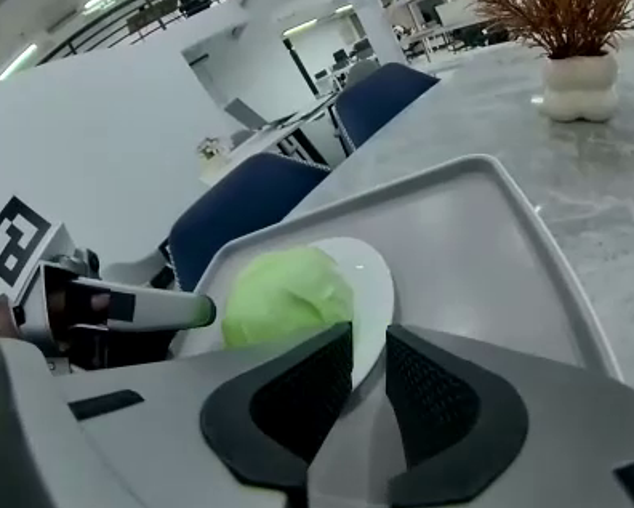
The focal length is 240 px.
Operator: Do you have the plate in sight? Answer yes or no.
Robot: yes
Operator: Find a cabbage. Give the pixel, then the depth in inches.
Robot: (284, 295), 5.7 in
Operator: How much distance separates the camera from point (168, 180)?
Robot: 95.2 in
Operator: Give me the range from the camera to point (559, 133).
Robot: 6.5 in
